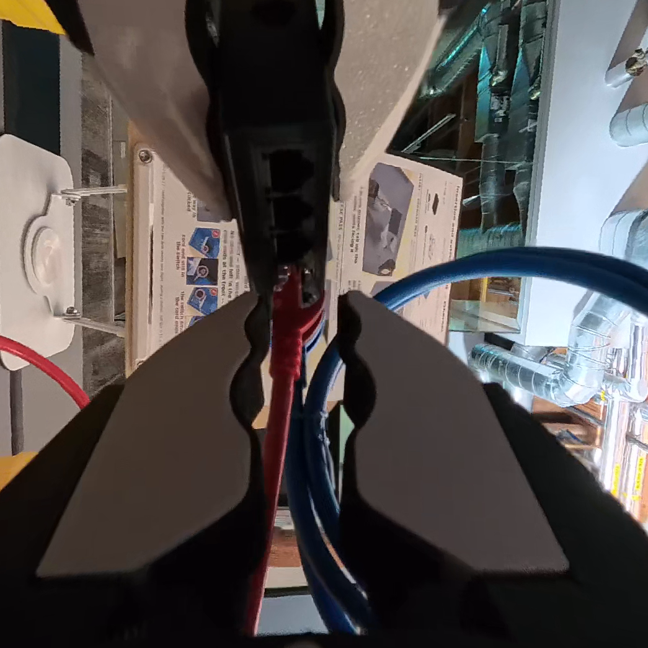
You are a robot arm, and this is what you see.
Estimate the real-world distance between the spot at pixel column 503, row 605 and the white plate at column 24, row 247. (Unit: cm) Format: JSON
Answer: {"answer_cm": 55.2}
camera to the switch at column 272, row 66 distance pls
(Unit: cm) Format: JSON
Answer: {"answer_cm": 10.9}
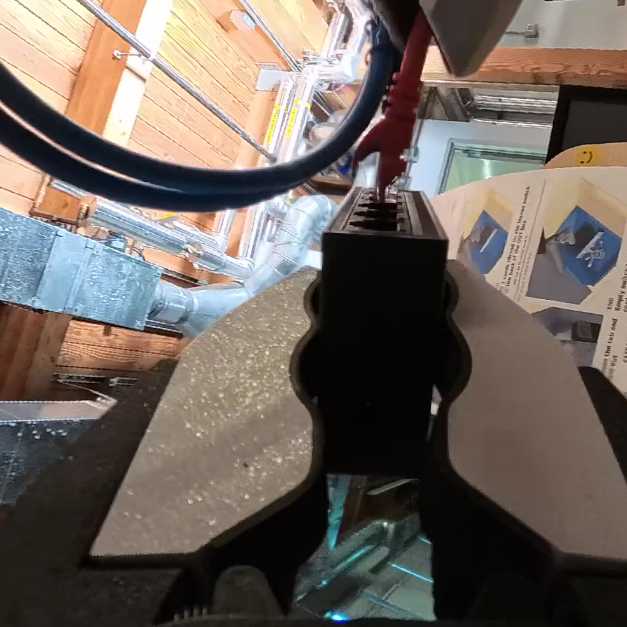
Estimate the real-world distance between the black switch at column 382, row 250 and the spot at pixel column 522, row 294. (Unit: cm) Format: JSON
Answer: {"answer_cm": 45.0}
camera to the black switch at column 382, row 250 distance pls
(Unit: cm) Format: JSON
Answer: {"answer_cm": 9.3}
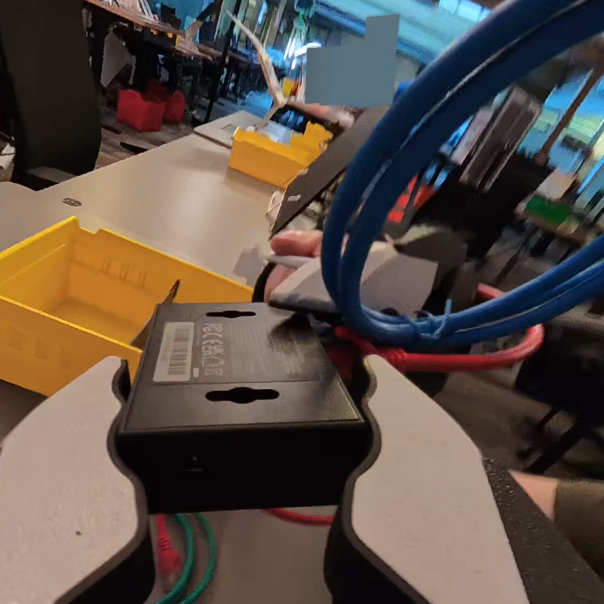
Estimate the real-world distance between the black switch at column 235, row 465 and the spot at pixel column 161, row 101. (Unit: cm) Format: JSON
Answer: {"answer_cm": 560.9}
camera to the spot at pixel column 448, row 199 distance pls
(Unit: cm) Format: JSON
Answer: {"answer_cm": 213.3}
